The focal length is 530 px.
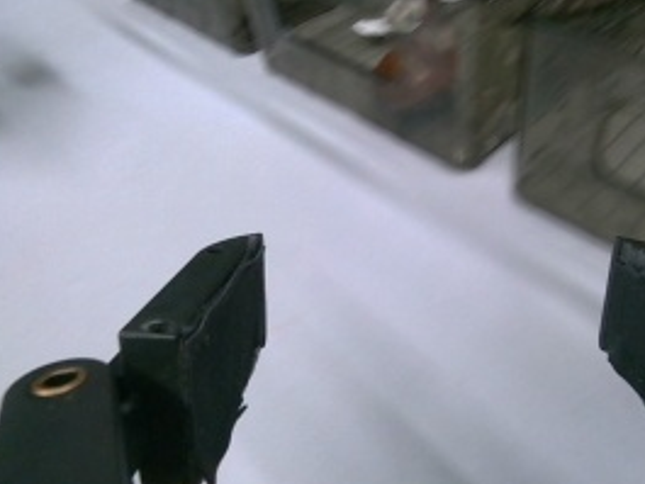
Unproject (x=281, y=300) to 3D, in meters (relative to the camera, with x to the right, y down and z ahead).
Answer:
(-0.015, 0.021, 0.198)

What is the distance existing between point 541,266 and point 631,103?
0.07 m

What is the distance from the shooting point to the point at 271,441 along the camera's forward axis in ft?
0.54

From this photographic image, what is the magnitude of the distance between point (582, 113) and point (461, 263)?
0.221 ft

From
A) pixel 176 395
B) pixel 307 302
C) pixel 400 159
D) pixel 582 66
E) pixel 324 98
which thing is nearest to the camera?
pixel 176 395

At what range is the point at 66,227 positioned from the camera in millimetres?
248

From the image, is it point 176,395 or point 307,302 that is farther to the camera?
point 307,302

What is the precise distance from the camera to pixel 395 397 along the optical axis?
0.16 metres

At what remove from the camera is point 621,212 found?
168 millimetres

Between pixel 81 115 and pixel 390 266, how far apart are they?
211 millimetres

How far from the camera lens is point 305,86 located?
11.16 inches

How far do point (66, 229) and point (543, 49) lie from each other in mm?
209

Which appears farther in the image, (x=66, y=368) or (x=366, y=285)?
(x=366, y=285)

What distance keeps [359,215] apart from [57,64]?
25.3 cm

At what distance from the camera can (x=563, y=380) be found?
6.15 inches

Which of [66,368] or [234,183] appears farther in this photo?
[234,183]

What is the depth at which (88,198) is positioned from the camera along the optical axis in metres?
0.26

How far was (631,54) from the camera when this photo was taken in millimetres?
134

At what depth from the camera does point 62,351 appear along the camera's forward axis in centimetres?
20.3

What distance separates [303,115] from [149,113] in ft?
0.29

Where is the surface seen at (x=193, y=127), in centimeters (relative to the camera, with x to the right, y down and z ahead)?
(-6.6, -5.9, 28.2)

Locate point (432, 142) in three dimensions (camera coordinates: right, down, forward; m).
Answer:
(0.048, -0.043, 0.224)

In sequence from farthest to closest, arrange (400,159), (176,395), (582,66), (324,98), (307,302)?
1. (324,98)
2. (400,159)
3. (307,302)
4. (582,66)
5. (176,395)
